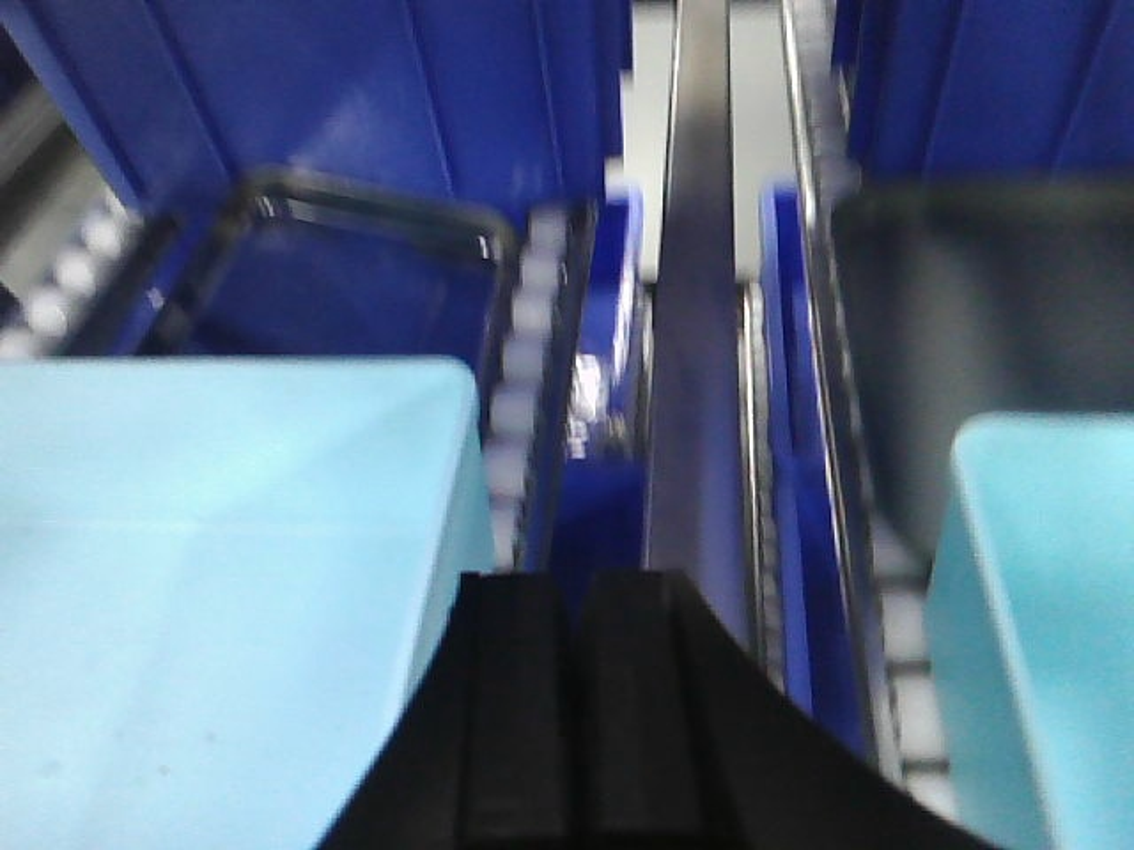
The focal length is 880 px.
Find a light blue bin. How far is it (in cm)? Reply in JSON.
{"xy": [238, 539], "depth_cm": 37.0}
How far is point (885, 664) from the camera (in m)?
0.327
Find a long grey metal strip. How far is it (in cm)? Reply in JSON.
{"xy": [695, 512], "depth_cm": 36.2}
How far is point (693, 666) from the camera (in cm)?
9.2
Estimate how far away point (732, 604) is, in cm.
33.6
